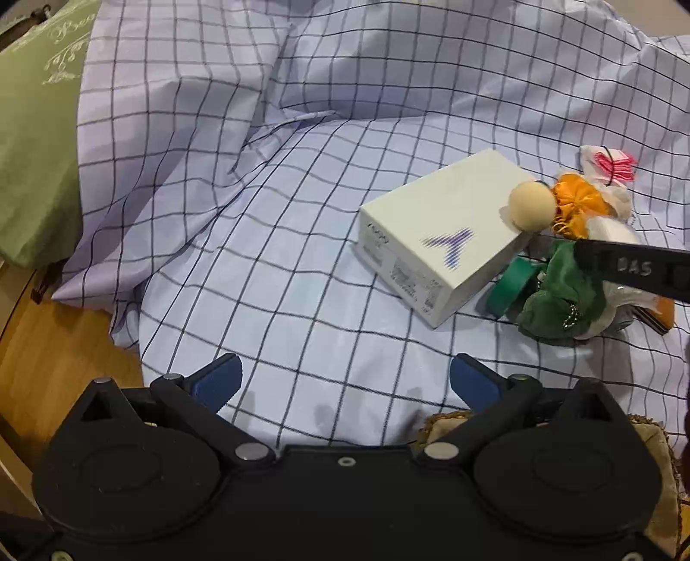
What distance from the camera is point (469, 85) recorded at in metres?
0.364

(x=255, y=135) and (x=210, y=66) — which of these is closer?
(x=210, y=66)

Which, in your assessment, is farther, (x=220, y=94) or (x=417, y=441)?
(x=220, y=94)

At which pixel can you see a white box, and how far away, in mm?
[436, 233], 211 mm

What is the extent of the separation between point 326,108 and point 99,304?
371mm

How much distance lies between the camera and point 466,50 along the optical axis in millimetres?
323

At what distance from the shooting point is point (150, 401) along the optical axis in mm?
78

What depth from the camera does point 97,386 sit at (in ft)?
0.237

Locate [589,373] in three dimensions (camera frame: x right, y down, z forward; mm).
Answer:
(190, 73, 192)

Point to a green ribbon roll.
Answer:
(507, 286)

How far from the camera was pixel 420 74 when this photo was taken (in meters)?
0.353

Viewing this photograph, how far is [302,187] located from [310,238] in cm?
7.2

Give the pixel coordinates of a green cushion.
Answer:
(35, 142)

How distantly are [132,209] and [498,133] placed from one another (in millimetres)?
472

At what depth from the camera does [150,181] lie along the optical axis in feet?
0.873

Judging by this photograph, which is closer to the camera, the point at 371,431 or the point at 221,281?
the point at 371,431

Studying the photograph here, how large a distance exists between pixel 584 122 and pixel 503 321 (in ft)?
1.140

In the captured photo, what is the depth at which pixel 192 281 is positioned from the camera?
0.257 m

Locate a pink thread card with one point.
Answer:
[613, 162]

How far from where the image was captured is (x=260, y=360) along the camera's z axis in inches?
8.78

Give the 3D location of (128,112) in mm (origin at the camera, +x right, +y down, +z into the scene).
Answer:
(-190, -146, 200)

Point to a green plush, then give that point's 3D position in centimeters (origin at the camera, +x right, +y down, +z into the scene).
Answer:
(559, 297), at (14.2, 1.1, 18.1)

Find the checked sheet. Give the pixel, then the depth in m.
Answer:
(301, 241), 0.278 m
